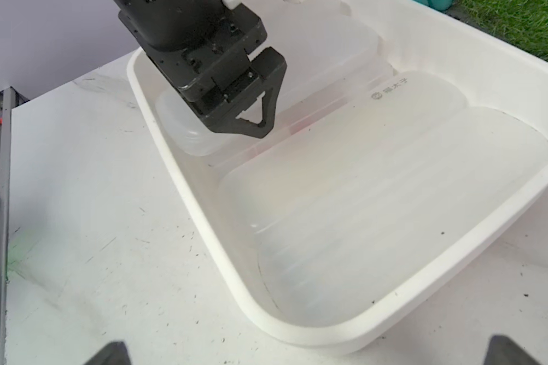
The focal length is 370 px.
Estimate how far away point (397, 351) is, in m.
0.223
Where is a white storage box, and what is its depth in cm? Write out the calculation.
Pixel: (339, 223)
Opposite edges: (196, 225), (534, 57)
Span in the image = sqrt((534 - 196)^2 + (225 - 57)^2) = 377 px
Physical span ≈ 25.2 cm
Distance from the camera = focal length * physical span / span in the image = 370 * 25.2 / 377 = 24.7 cm
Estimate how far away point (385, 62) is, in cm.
36.0
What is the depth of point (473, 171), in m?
0.274
